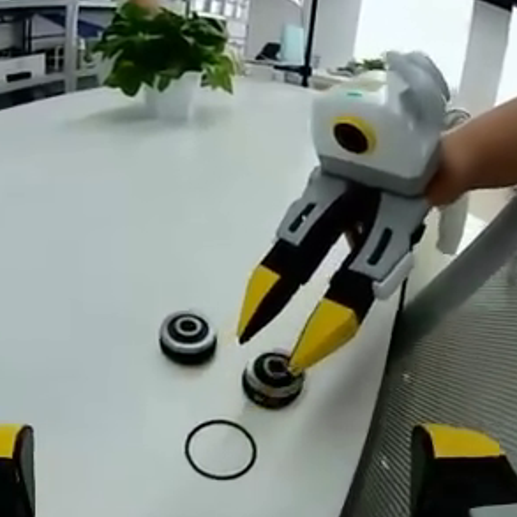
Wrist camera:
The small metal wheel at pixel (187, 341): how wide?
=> 4.1 cm
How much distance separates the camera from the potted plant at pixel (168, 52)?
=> 75.5 cm
